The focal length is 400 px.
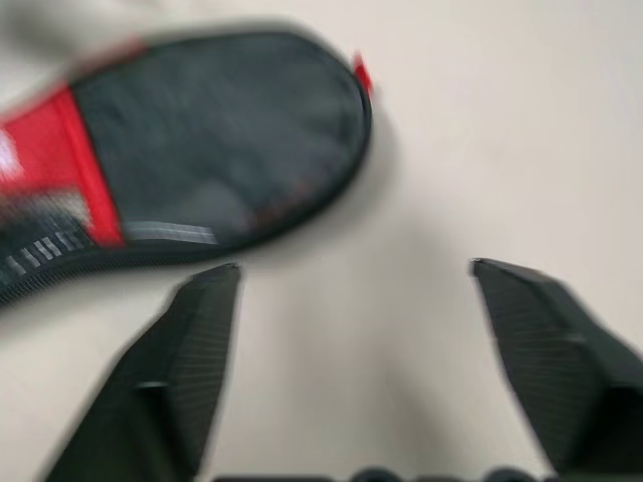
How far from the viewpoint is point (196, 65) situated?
239 millimetres

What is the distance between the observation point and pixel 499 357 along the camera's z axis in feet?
0.297

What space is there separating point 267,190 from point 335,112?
62mm

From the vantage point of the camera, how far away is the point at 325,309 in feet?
0.553

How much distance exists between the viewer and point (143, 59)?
9.44 inches

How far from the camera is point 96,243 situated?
17.4cm

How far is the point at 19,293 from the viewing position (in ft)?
0.547

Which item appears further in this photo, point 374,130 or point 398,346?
point 374,130

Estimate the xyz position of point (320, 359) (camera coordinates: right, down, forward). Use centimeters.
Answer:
(0.2, 4.7, 15.5)

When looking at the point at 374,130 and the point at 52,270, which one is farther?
the point at 374,130

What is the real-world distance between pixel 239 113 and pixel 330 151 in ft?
0.187

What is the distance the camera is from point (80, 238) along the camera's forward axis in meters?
0.174

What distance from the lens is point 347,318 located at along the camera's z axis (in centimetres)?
16.6

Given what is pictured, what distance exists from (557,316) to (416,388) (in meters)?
0.089

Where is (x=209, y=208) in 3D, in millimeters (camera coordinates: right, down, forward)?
(-51, -15, 187)

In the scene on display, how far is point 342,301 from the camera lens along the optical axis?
6.73 inches

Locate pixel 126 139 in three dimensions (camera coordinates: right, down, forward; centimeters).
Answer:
(-10.1, -5.4, 20.9)

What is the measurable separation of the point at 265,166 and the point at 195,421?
14.9cm

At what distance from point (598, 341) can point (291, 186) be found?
149mm

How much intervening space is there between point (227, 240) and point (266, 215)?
0.021 meters
